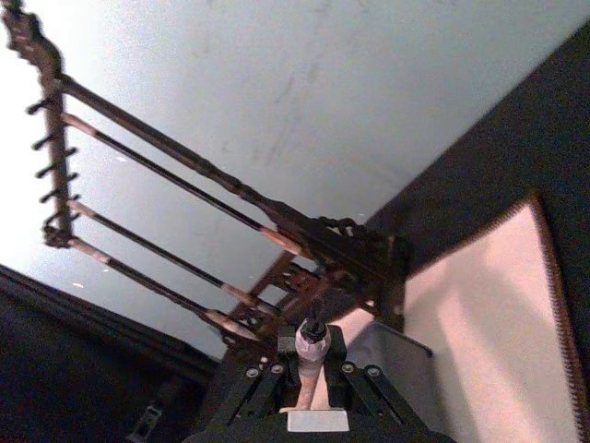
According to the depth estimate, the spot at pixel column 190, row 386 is 42.6 inches from the camera.
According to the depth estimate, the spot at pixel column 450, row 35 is 12.5 inches from the camera.
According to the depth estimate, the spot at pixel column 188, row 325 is 39.3 inches from the camera.
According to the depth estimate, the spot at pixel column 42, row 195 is 28.4 inches from the camera.
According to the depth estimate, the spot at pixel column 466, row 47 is 12.6 inches from the camera.
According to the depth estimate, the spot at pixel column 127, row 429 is 37.9 inches from the camera.
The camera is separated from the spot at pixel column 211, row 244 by 26.3 inches.
